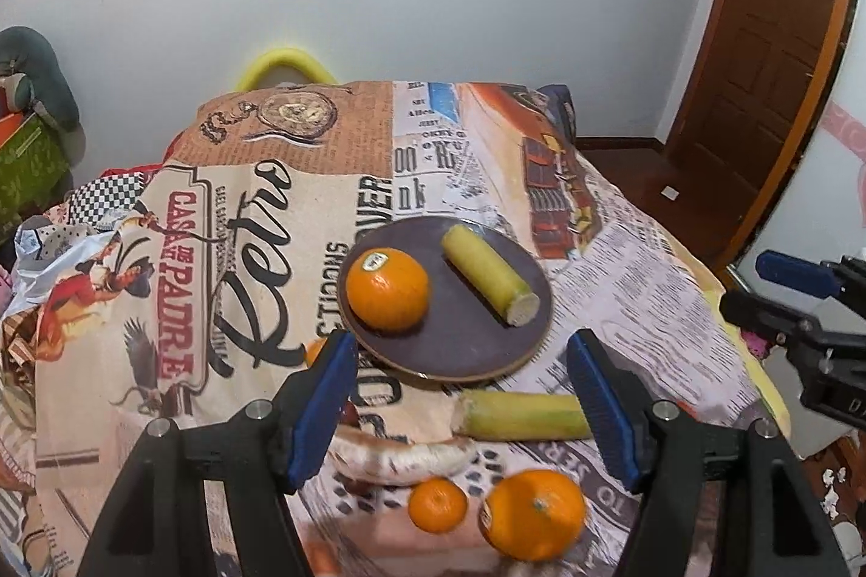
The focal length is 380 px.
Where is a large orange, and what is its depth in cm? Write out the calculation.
Location: (387, 287)
Opposite edges: (355, 262), (421, 318)
Size in the image = sqrt((421 - 355)**2 + (318 - 262)**2) = 87 px
Actual size ~ 6.7 cm
Distance from the camera = focal length * actual size / size in the image = 380 * 6.7 / 87 = 29.3 cm
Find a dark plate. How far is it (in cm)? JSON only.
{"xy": [461, 341], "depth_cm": 30.4}
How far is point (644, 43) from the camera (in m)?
1.614
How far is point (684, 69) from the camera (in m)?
1.783
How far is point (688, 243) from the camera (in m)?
1.493
